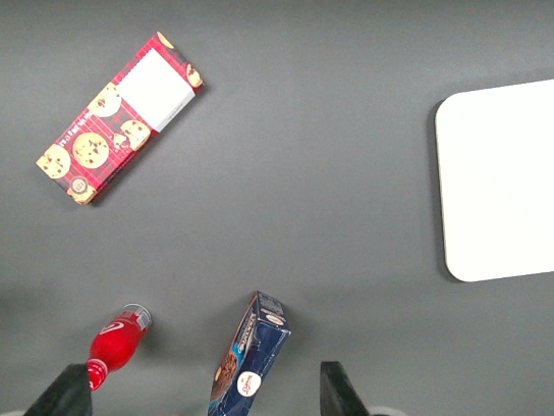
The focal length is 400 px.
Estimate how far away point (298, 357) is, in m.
0.620
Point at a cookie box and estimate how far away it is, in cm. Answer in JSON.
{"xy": [122, 119], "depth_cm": 51.6}
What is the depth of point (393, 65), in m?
0.541
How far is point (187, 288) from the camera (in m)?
0.603
